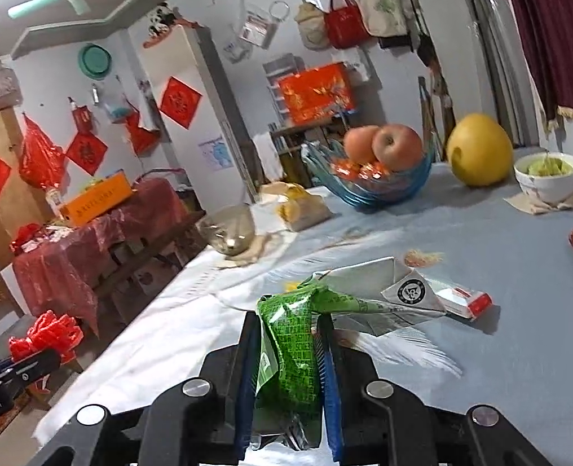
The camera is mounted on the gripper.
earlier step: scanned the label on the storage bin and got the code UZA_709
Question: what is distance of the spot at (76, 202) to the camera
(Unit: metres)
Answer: Around 1.51 m.

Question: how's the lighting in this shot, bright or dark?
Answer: bright and fairly even

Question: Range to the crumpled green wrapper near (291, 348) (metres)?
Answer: Around 0.10 m.

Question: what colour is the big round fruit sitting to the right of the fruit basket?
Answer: it's yellow.

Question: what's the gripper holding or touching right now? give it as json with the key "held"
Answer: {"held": "crumpled green wrapper"}

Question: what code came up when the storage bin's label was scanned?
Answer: the code from the bin's label was UZA_709.

